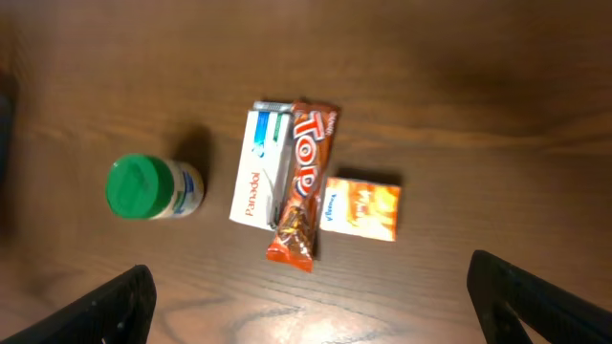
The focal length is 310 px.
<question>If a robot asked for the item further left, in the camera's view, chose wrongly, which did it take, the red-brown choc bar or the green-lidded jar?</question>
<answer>The red-brown choc bar</answer>
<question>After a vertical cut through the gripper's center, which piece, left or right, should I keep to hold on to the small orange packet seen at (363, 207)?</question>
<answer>Right</answer>
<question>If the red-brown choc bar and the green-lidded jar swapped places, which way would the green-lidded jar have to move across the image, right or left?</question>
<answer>Right</answer>
